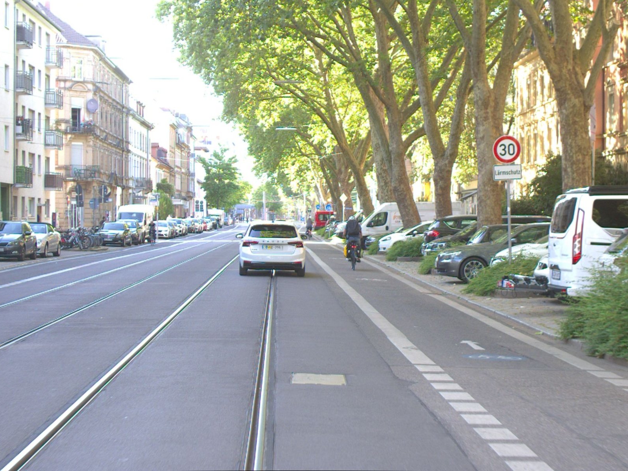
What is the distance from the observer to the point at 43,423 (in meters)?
9.85

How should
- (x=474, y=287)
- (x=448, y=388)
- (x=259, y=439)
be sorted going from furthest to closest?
(x=474, y=287) → (x=448, y=388) → (x=259, y=439)

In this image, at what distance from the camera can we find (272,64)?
70.9 m

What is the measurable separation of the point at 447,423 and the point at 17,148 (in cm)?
6666

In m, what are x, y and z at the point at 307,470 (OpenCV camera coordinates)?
(-0.04, 1.41, 8.15)

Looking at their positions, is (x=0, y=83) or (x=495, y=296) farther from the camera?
(x=0, y=83)

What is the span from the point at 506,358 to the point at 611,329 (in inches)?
54.1

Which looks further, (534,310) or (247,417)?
(534,310)

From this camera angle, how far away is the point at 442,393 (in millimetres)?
11854

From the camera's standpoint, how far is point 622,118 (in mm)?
68785

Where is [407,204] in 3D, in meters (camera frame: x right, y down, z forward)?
(4.72, -1.58, 68.10)

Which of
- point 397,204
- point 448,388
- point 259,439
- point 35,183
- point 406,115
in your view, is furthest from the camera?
point 35,183

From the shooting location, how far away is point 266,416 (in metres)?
10.5

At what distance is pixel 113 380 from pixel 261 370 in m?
1.56

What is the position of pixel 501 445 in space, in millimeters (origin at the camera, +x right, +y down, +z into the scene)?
(1266, 1414, 9146)

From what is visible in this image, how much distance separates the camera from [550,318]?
20.9 metres

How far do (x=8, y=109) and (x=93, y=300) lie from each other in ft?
166

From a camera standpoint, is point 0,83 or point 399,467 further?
point 0,83

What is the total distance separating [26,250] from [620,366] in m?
36.1

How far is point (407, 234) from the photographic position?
56270 mm

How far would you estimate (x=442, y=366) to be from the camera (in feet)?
46.1

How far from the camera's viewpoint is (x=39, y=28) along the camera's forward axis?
76.8m

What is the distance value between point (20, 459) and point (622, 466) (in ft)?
12.5
